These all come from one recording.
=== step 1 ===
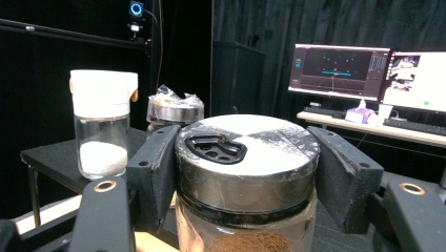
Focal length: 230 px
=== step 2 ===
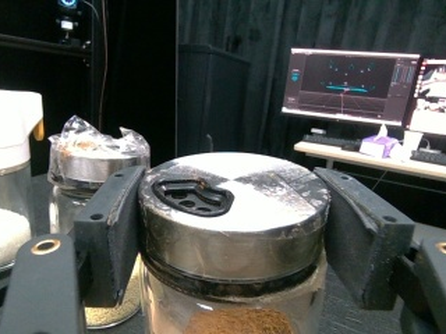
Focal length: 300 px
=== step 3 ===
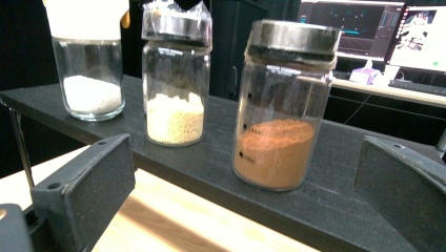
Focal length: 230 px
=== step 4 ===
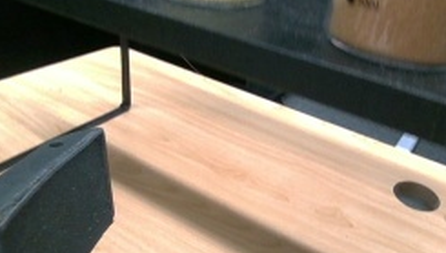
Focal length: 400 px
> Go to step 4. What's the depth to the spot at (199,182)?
About 0.41m from the camera.
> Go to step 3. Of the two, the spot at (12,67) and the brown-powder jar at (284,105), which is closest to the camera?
Should be the brown-powder jar at (284,105).
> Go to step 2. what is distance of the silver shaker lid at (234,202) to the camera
Approximately 0.07m.
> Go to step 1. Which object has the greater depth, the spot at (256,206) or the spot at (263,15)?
My answer is the spot at (263,15).
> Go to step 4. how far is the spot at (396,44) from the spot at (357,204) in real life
approx 0.30m
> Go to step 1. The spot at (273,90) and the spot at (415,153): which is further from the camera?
That's the spot at (273,90).
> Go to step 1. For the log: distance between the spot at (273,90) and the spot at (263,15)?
It comes to 0.69m.
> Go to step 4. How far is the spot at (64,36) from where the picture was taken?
Close to 1.43m.
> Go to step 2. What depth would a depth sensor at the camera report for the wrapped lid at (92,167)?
It's 0.15m away.
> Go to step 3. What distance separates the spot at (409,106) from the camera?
About 1.50m.
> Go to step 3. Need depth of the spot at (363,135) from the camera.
0.27m from the camera.
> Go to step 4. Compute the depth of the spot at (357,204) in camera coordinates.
The camera is 0.39m from the spot at (357,204).
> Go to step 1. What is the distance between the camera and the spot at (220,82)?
That's 1.62m.
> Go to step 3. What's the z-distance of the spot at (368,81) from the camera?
Looks like 1.24m.
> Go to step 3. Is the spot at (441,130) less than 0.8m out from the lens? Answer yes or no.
no
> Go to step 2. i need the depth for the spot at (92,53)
1.32m from the camera.
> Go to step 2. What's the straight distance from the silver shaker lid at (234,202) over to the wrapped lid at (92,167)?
Roughly 0.11m.
